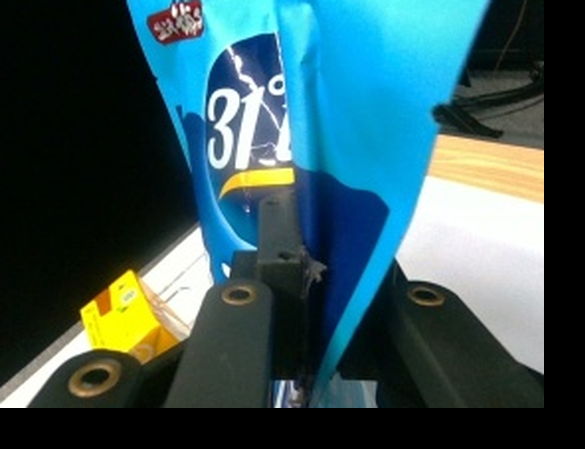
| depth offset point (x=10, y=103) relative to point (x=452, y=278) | 582 millimeters |
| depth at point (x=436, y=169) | 424 millimeters |
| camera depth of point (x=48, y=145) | 951 millimeters |
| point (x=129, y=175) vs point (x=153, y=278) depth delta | 625 millimeters |
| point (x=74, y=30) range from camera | 906 millimeters |
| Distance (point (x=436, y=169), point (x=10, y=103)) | 862 millimeters |
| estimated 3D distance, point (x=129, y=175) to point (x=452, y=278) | 914 millimeters |
